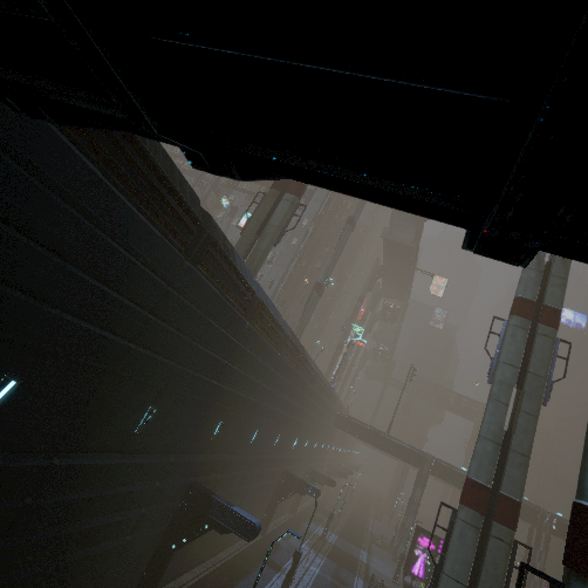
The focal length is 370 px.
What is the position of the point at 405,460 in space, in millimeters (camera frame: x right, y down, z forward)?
(14207, 20797, 48143)

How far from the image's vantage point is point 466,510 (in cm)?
1583

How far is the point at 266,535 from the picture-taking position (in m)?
33.0

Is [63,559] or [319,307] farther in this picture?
[319,307]

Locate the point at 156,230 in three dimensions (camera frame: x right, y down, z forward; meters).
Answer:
(-3.64, -1.75, 10.20)

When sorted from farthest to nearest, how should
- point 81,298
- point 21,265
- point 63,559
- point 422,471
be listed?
point 422,471, point 63,559, point 81,298, point 21,265

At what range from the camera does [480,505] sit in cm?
1575

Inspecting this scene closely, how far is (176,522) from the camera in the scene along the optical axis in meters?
17.2

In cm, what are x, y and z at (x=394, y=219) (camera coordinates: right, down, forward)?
(1510, -1133, 5461)

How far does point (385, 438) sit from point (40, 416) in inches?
1799

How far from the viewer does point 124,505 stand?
13.7 metres

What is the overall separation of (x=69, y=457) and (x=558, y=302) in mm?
20834

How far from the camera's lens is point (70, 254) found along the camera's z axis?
827cm

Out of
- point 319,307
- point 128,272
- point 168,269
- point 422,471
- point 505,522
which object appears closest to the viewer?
point 128,272

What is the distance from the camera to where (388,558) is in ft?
148

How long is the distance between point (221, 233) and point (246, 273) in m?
2.88

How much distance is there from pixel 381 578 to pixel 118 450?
115 feet

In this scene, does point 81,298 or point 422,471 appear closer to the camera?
point 81,298

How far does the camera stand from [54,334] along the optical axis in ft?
28.5

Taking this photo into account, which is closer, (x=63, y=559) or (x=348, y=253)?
(x=63, y=559)

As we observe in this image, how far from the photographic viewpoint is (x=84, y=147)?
802 centimetres

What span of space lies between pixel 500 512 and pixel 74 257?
17.8 m

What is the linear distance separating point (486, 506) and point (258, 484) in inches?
681
